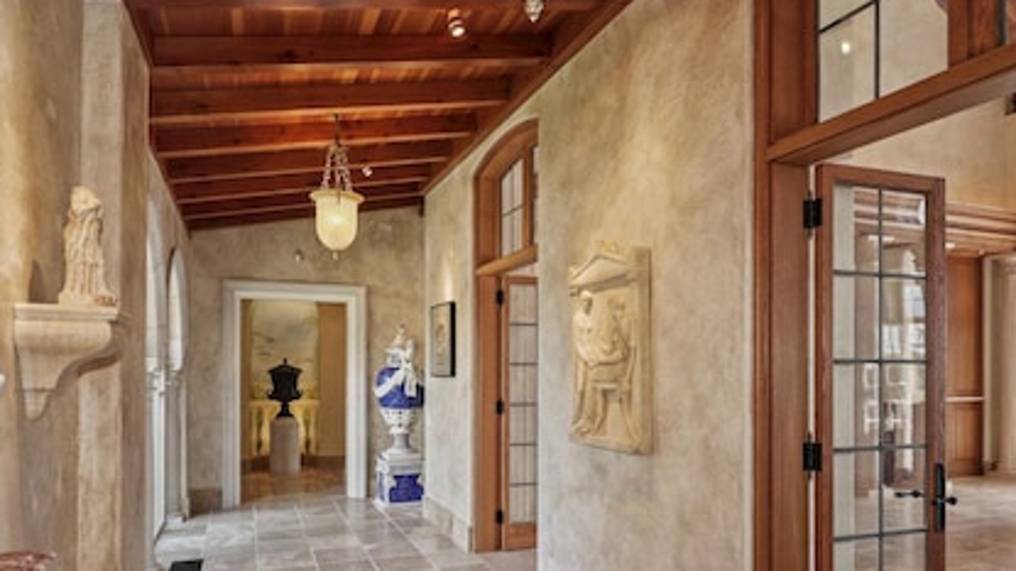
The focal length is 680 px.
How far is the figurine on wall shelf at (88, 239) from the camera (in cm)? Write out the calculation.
Opposite edges: (89, 188), (85, 307)
Actual span ≈ 35.3 cm
Apparent span = √((89 - 85)² + (307 - 188)²) = 119 px
Distance = focal length × actual span / apparent span = 680 × 35.3 / 119 = 201.7 cm
